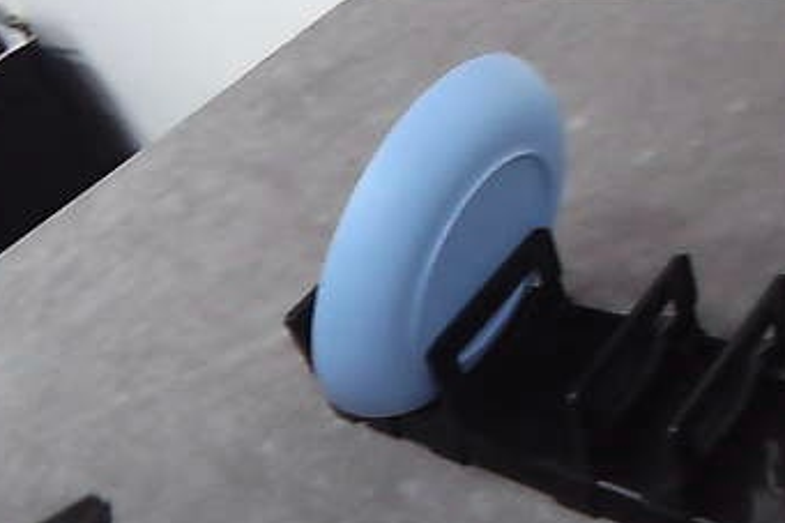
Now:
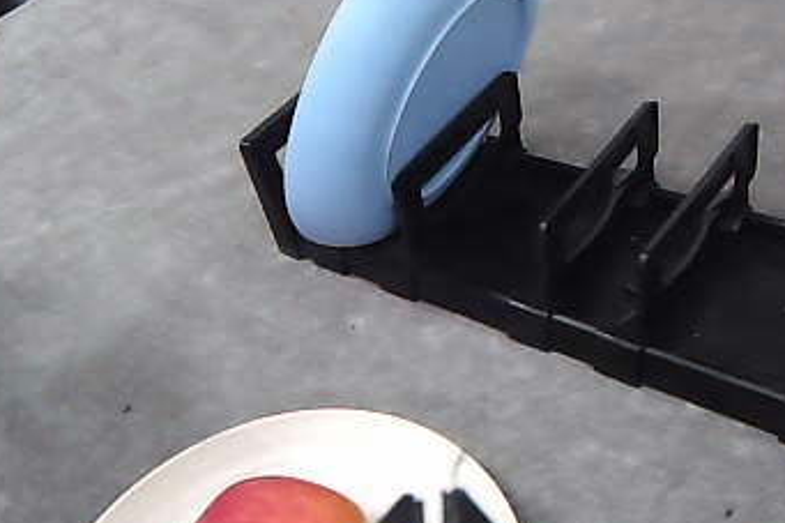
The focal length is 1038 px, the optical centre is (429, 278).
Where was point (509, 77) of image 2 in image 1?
[542, 234]
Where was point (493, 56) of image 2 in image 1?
[521, 218]
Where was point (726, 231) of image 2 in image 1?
[775, 380]
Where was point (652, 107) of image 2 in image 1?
[683, 260]
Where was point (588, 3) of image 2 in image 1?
[636, 134]
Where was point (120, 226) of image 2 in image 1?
[190, 396]
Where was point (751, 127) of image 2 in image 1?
[783, 278]
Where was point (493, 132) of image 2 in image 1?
[536, 284]
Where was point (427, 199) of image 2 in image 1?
[465, 364]
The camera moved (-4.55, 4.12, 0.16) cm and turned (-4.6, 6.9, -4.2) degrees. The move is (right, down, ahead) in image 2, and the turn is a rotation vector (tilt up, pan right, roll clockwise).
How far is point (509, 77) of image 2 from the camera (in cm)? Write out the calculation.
In image 1: (542, 234)
Lens distortion: small
Corrected for the turn = (542, 234) rotated by (4.6, -6.9, 4.2) degrees = (423, 154)
Disparity in x = 423 − 509 = -86 px
Pixels from centre = 423 − 429 = -6 px
Depth = (focal length × move right − pixels from centre × move ahead) / disparity = (1038 × (-4.55) − (-6) × 0.16) / (-86) = (-4722.9 − (-0.96)) / (-86) = -4721.94 / (-86) = 54.9 cm
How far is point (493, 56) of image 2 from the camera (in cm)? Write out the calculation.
In image 1: (521, 218)
Lens distortion: small
Corrected for the turn = (521, 218) rotated by (4.6, -6.9, 4.2) degrees = (403, 137)
Disparity in x = 403 − 493 = -90 px
Pixels from centre = 403 − 429 = -26 px
Depth = (focal length × move right − pixels from centre × move ahead) / disparity = (1038 × (-4.55) − (-26) × 0.16) / (-90) = (-4722.9 − (-4.16)) / (-90) = -4718.74 / (-90) = 52.4 cm
